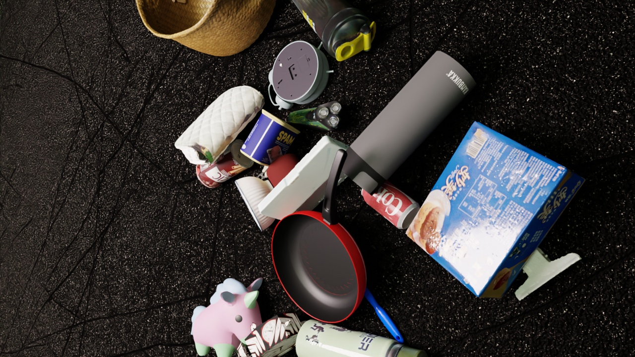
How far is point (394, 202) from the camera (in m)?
0.752
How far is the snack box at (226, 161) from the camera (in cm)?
103.1
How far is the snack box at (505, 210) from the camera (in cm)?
65.8
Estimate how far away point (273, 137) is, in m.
0.879
